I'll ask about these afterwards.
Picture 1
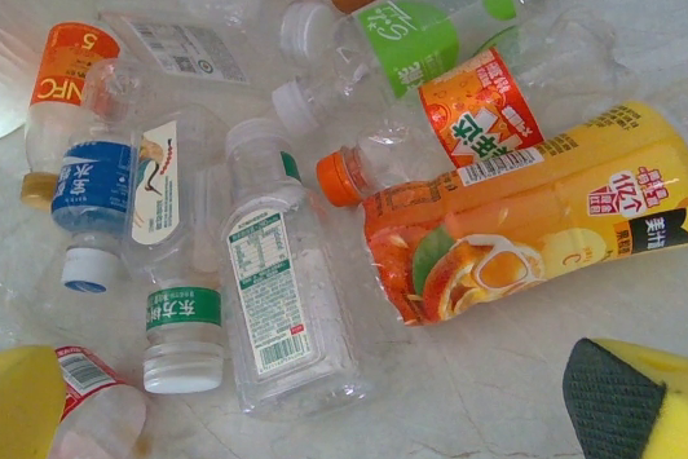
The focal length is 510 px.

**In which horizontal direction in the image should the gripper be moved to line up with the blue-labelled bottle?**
Left.

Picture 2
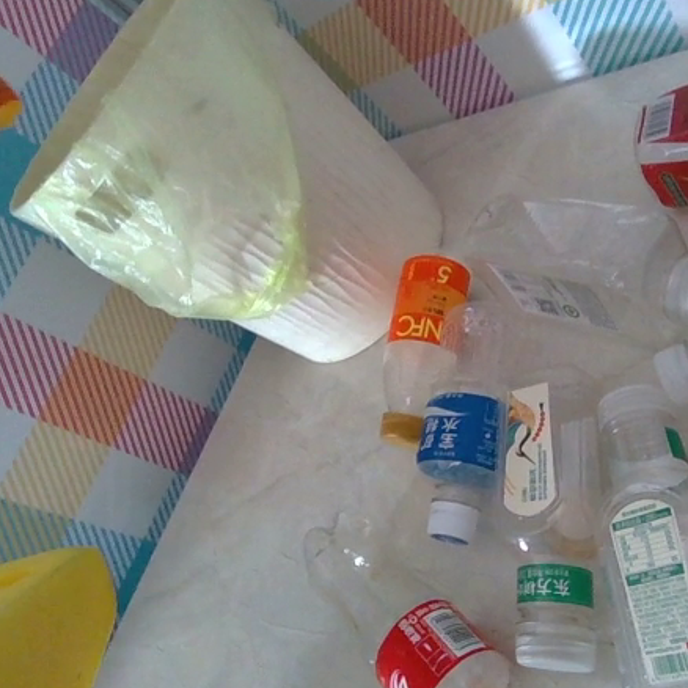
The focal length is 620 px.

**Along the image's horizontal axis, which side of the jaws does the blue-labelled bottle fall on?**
Right.

